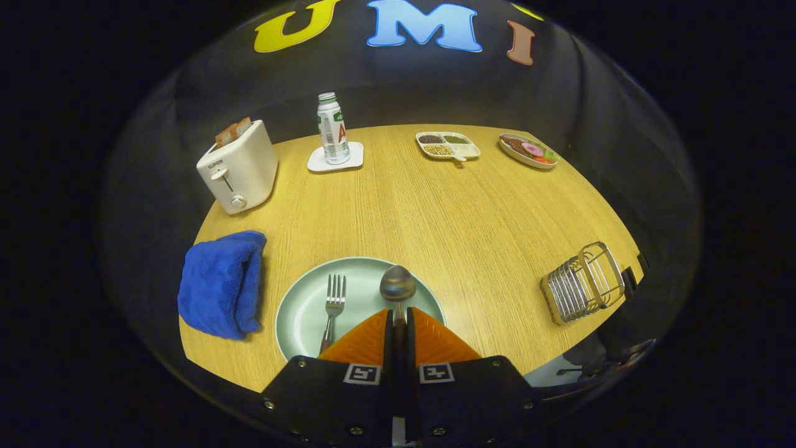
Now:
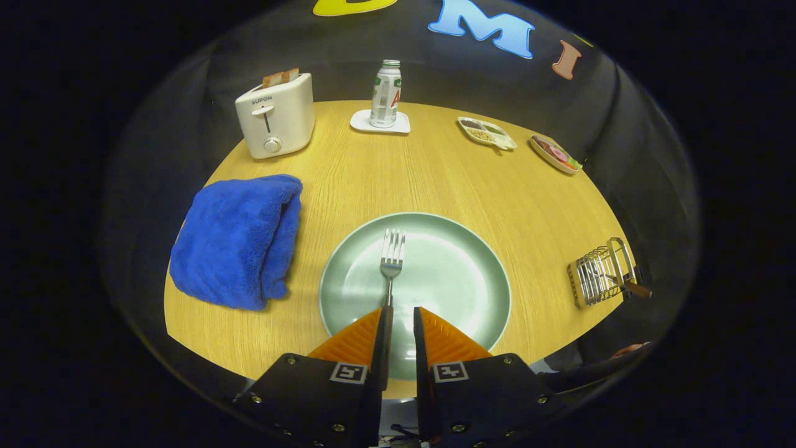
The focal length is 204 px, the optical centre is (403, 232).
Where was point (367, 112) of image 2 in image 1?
[321, 150]
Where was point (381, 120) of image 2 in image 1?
[334, 157]
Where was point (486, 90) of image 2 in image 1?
[444, 98]
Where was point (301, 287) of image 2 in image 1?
[271, 322]
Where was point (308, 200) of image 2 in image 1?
[270, 251]
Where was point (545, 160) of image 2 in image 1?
[516, 160]
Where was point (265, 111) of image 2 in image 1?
[221, 174]
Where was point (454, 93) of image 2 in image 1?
[412, 109]
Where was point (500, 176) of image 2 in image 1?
[458, 193]
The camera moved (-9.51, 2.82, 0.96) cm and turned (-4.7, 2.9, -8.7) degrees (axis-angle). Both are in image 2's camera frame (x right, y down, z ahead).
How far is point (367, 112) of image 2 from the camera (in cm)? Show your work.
In image 1: (321, 150)
Lens distortion: too large to triangulate
Depth by eye: about 42.5 cm
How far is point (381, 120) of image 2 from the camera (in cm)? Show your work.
In image 1: (334, 157)
Lens distortion: too large to triangulate
Depth by eye: about 36.8 cm
